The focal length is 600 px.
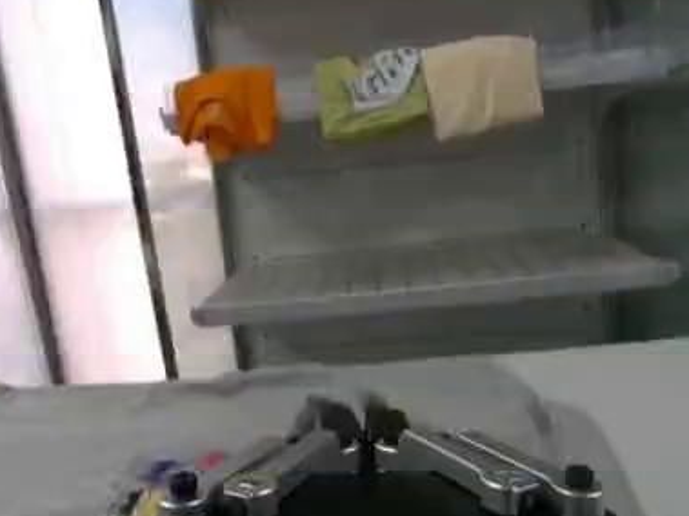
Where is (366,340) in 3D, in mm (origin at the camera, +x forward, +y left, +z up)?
(1494, -54, -207)

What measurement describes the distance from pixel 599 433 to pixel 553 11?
1.229 metres

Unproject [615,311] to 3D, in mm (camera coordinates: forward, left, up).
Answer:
(1416, -642, -128)

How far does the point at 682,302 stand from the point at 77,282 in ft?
5.318

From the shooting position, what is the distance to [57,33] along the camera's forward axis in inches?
67.56

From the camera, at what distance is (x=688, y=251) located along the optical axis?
3.533ft

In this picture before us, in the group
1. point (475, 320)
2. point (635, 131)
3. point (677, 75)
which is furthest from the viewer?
point (475, 320)

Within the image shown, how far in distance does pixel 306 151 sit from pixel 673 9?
31.24 inches

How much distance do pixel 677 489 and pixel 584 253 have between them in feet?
3.099

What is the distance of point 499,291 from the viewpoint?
1098mm

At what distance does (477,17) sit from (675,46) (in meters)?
0.490

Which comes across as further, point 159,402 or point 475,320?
point 475,320

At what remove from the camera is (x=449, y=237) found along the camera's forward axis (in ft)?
4.832

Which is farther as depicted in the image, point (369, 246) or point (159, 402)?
point (369, 246)

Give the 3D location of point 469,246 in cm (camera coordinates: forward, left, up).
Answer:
(140.1, -29.0, 2.6)

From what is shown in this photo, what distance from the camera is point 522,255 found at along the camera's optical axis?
1.253 metres

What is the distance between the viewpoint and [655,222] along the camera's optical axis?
122.4 cm

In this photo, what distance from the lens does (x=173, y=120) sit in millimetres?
1124

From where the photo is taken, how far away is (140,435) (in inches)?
19.39

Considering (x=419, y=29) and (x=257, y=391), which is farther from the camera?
(x=419, y=29)

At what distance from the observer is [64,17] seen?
170.5cm

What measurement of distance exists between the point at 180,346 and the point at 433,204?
689 millimetres

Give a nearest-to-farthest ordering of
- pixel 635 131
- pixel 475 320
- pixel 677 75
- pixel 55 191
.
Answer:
pixel 677 75 < pixel 635 131 < pixel 475 320 < pixel 55 191
